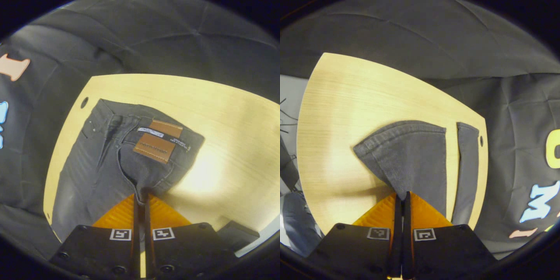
**Work out how far the light wooden table at pixel (335,116) is from the spot at pixel (409,181). Round it. Don't use digits.**
Seventeen centimetres

**What's the camera's distance to the light wooden table at pixel (335,116)? Round it. Don't use digits.**
Fourteen centimetres

**Find the depth of the spot at pixel (417,211). Round it. Don't use digits.**
Ten centimetres

**Figure out the depth difference between the spot at pixel (409,181) and the closer spot at pixel (354,81)
Round it. Don't use digits.**
Five centimetres

**Work out whether the spot at pixel (313,201) or the spot at pixel (384,99) is the more distant one.**
The spot at pixel (384,99)

**Please report the distance between the lens and the spot at pixel (363,149). Round it. Don't use digits.**
Sixteen centimetres

**please estimate depth for the spot at pixel (356,164)
Round it. Don't use digits.**
Sixteen centimetres

